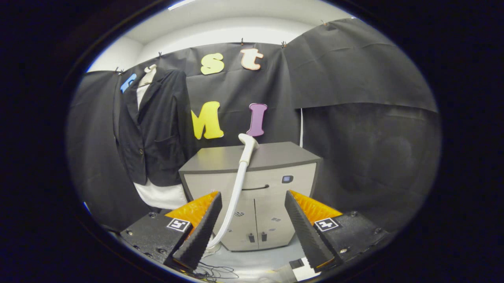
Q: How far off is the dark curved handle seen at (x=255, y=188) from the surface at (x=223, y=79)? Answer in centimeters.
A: about 92.0 cm
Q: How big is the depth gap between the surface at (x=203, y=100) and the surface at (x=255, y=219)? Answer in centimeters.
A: about 31.3 cm
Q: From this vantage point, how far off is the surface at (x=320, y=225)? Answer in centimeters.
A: about 6.6 cm
